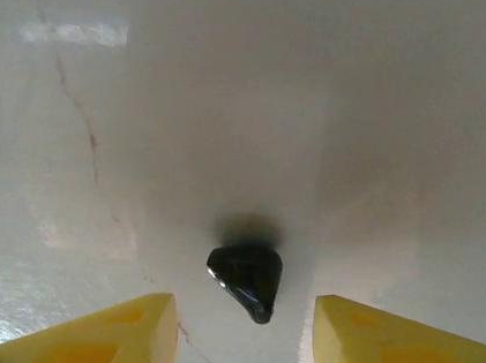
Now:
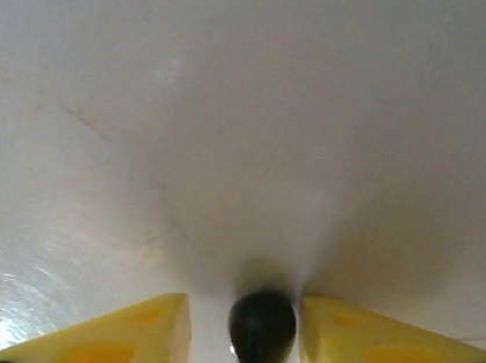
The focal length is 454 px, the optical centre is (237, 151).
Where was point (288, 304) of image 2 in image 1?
on the gripper
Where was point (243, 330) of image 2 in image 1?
moved
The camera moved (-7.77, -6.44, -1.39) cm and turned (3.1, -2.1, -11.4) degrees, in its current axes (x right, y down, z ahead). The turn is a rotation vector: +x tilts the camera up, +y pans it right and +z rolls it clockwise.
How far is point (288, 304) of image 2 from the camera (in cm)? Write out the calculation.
Same point in image 1: it moves with the camera, so can't triangulate
Depth ≈ 8.8 cm
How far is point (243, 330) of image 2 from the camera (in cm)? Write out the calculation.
Same point in image 1: it moved, so can't triangulate
Depth ≈ 8.7 cm
